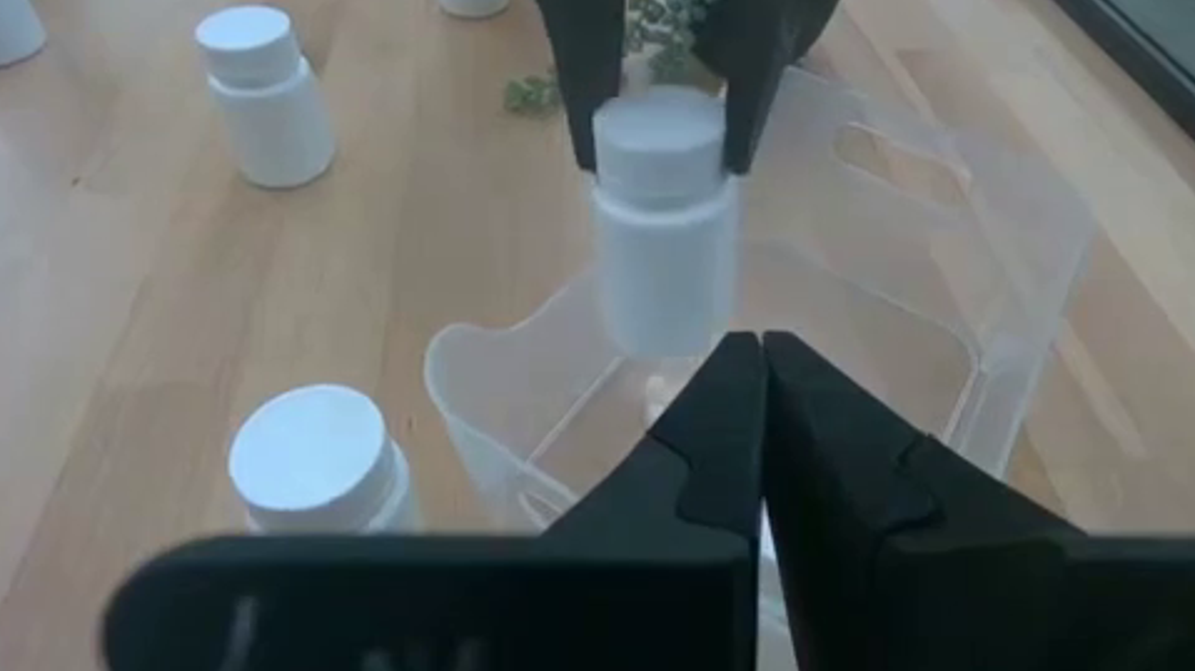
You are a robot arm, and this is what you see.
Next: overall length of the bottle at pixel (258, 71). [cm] 7.8 cm
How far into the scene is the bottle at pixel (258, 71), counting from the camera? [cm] 32.6 cm
